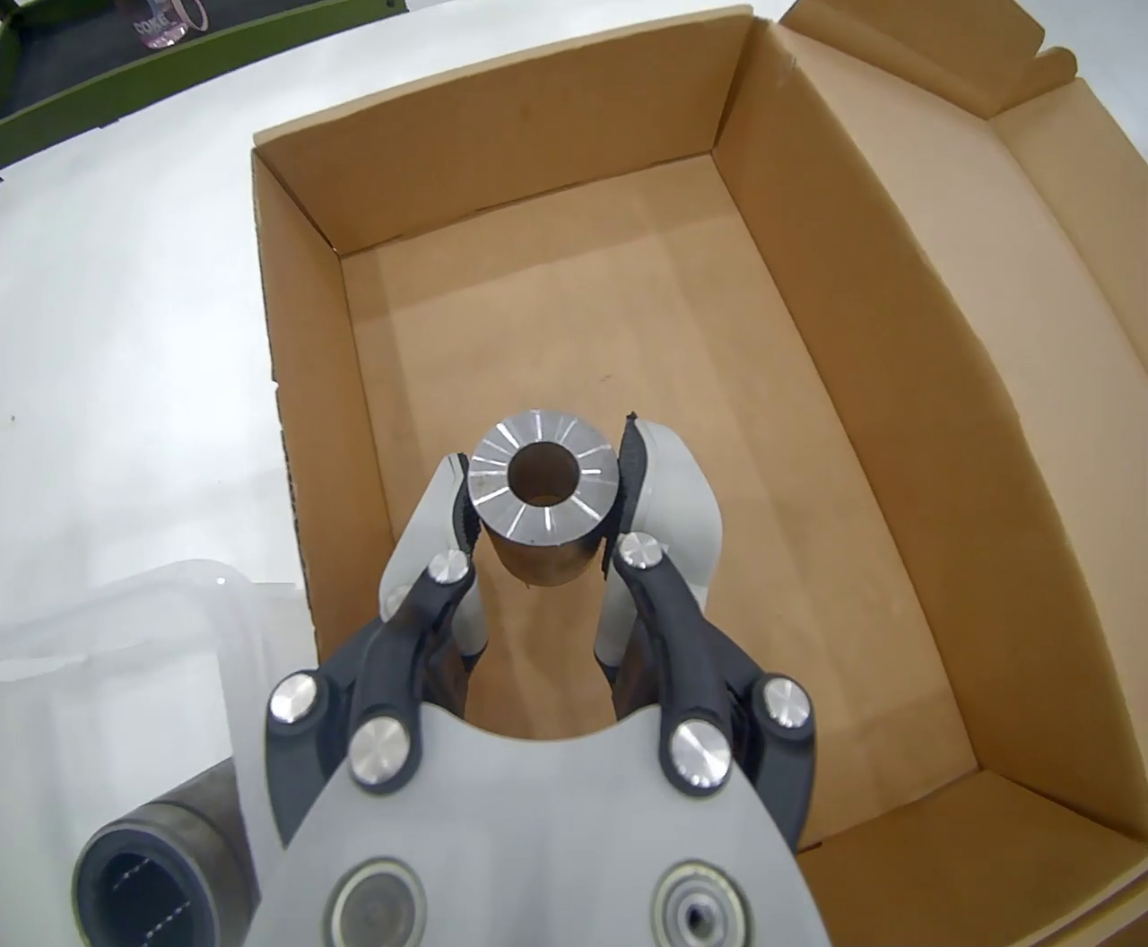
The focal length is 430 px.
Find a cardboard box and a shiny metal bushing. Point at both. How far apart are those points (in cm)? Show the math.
Cardboard box: at (850, 245), depth ~ 15.5 cm
Shiny metal bushing: at (548, 521), depth ~ 10.4 cm
Difference across the image ~ 14.6 cm
Depth difference = 15.5 - 10.4 = 5.1 cm
Total distance = sqrt(difference across the image**2 + depth difference**2) = sqrt(14.6**2 + 5.1**2) = 15.5 cm
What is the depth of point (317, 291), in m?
0.18
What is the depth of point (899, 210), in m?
0.13
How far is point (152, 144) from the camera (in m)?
0.24
